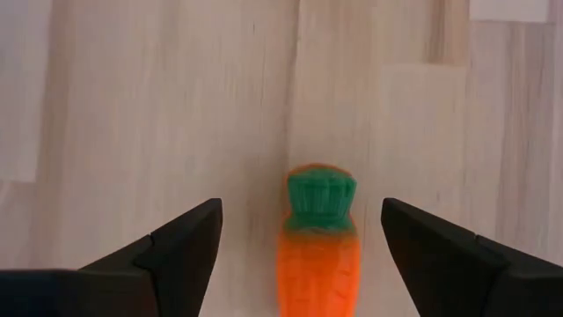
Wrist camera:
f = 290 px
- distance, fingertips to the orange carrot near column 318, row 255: 2.5 centimeters
